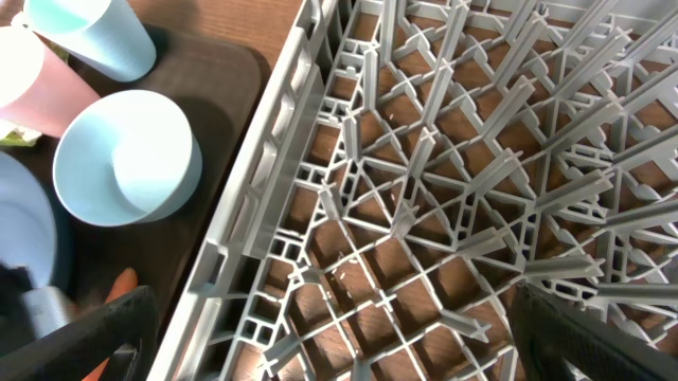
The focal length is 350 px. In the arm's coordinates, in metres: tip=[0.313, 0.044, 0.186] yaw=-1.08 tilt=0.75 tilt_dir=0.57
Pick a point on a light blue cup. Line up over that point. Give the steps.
Light blue cup: pixel (128, 158)
Where the gripper would land: (355, 305)
Offset right in the image ≈ -0.215 m
Offset up in the image ≈ 0.133 m
Image right, in the arm's axes = (cos(yaw), sin(yaw)) = (cos(-1.08), sin(-1.08)) = (0.471, -0.882)
Image up, in the arm's axes = (-sin(yaw), cos(yaw)) = (0.882, 0.471)
Move = offset right × image right + offset up × image up = -0.215 × (0.471, -0.882) + 0.133 × (0.882, 0.471) = (0.016, 0.252) m
Target = tip + move = (0.313, 0.044) + (0.016, 0.252) = (0.329, 0.296) m
Length of the move = √(0.016² + 0.252²) = 0.253 m
Already lined up (within 0.02 m)? 0.253 ≥ 0.02, so no
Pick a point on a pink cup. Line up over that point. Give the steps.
Pink cup: pixel (46, 94)
Where the gripper would land: (355, 305)
Offset right in the image ≈ -0.246 m
Offset up in the image ≈ 0.162 m
Image right, in the arm's axes = (cos(yaw), sin(yaw)) = (cos(-1.08), sin(-1.08)) = (0.471, -0.882)
Image up, in the arm's axes = (-sin(yaw), cos(yaw)) = (0.882, 0.471)
Move = offset right × image right + offset up × image up = -0.246 × (0.471, -0.882) + 0.162 × (0.882, 0.471) = (0.027, 0.293) m
Target = tip + move = (0.313, 0.044) + (0.027, 0.293) = (0.340, 0.337) m
Length of the move = √(0.027² + 0.293²) = 0.294 m
Already lined up (within 0.02 m)? 0.294 ≥ 0.02, so no
